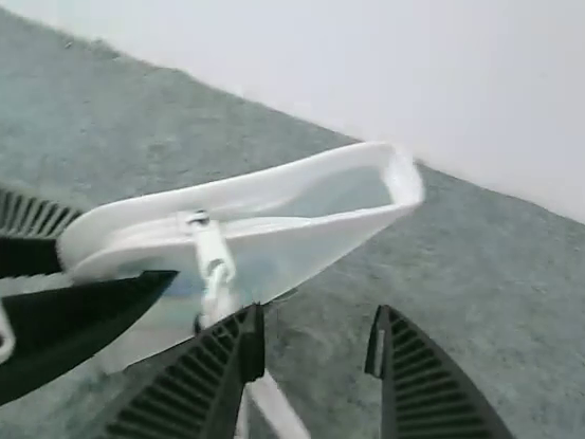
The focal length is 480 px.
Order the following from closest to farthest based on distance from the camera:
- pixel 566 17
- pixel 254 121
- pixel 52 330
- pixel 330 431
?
pixel 52 330
pixel 330 431
pixel 566 17
pixel 254 121

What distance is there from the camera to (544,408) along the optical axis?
32.0 centimetres

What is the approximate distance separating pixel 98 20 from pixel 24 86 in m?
0.138

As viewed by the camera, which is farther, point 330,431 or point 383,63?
point 383,63

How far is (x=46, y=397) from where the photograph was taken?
0.281 m

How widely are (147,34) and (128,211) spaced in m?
0.455

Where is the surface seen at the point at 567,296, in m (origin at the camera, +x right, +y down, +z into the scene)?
(0.230, 0.065, 0.395)

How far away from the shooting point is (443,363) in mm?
101

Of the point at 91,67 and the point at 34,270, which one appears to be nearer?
the point at 34,270

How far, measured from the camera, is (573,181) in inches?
17.79

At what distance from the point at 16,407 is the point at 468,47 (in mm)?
432

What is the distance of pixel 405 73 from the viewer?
1.505ft

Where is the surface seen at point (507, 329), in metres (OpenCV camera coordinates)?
(0.164, 0.084, 0.362)

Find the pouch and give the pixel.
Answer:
(295, 214)

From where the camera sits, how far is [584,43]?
1.244 feet

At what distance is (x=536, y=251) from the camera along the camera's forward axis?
42.7 cm

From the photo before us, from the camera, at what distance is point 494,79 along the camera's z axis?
42.7cm

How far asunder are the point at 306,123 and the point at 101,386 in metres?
0.327
